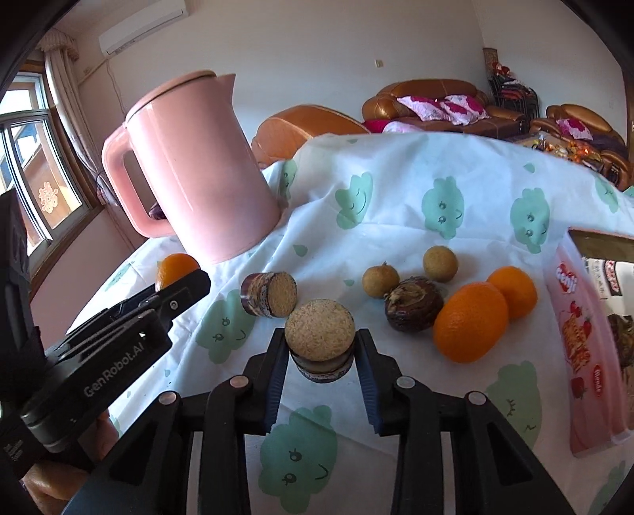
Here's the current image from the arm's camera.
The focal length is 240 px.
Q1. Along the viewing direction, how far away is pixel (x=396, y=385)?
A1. 2.9 in

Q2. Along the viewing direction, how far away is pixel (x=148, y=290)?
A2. 5.6 in

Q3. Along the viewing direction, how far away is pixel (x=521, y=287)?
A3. 4.3 in

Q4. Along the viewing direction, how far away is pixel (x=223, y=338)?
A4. 6.7 in

